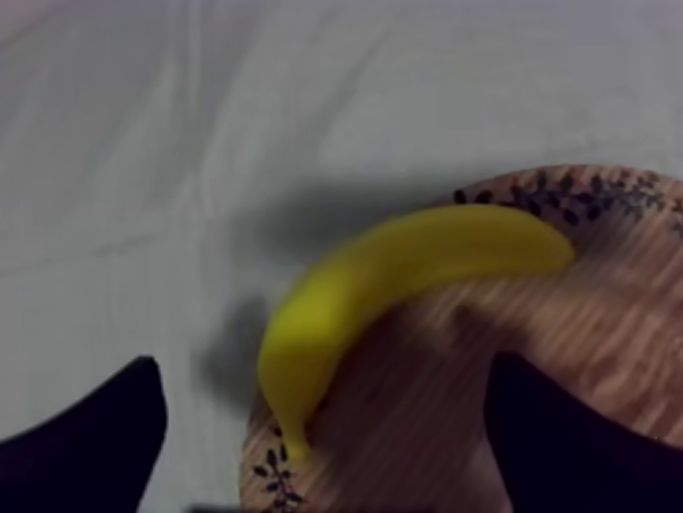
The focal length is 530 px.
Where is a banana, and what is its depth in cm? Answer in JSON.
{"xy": [446, 244], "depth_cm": 20.2}
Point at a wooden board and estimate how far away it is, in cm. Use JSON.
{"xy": [652, 328], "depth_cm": 20.1}
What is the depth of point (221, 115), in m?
0.28
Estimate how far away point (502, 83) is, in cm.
23.6
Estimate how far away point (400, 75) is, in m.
0.25
